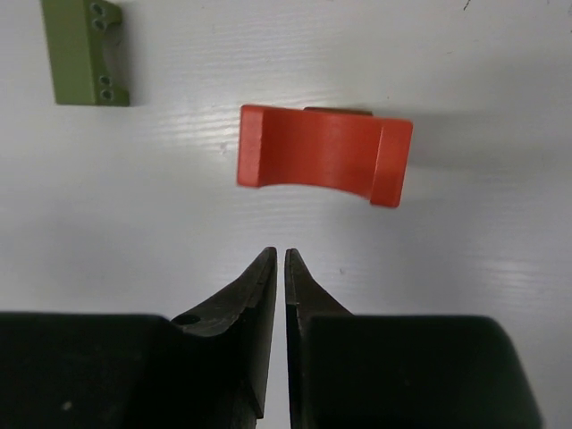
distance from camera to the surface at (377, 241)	215 millimetres
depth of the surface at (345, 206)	214 millimetres
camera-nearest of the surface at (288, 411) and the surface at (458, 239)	The surface at (458, 239)
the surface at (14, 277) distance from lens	292 millimetres
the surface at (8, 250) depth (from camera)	286 millimetres
